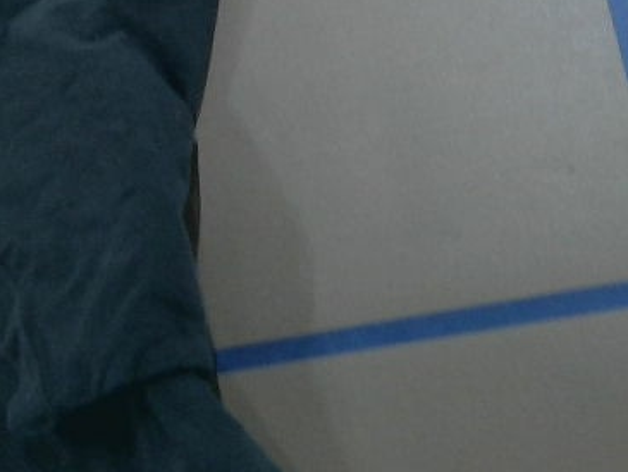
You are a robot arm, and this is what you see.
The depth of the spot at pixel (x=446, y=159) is 0.317 meters.
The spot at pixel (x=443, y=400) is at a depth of 0.293 meters.
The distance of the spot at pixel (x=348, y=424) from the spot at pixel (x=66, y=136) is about 0.173 meters.
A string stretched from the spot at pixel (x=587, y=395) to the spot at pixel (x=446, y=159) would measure 0.105 meters.
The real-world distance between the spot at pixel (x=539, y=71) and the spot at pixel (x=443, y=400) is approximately 0.137 meters.
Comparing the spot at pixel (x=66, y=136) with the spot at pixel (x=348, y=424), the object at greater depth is the spot at pixel (x=66, y=136).
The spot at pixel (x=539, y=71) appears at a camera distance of 0.315 meters.
